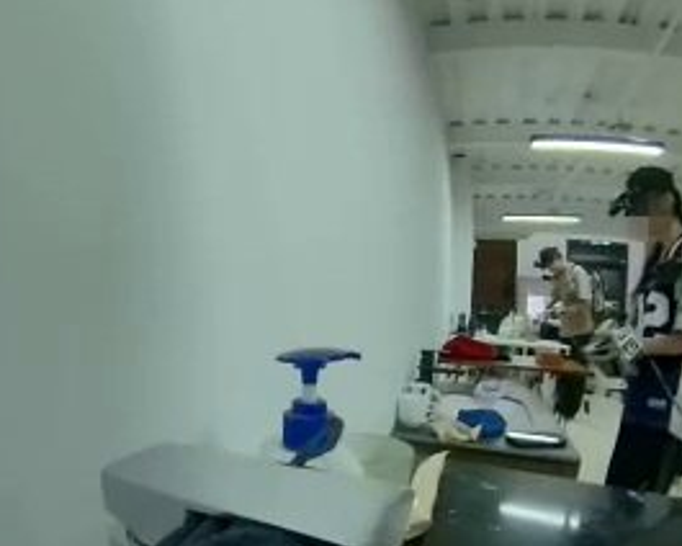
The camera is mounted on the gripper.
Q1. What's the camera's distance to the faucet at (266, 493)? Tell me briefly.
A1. 10.5 centimetres, roughly.

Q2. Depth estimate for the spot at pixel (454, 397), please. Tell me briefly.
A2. 133.7 centimetres or so.

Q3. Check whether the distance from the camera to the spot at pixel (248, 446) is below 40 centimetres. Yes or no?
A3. yes

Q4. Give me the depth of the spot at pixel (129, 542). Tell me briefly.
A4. The camera is 9.6 centimetres from the spot at pixel (129, 542).

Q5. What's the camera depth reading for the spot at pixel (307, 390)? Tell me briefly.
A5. Looks like 20.9 centimetres.

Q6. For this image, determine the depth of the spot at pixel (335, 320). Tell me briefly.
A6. About 53.5 centimetres from the camera.

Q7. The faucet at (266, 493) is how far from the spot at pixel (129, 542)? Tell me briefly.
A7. The distance is about 5.4 centimetres.

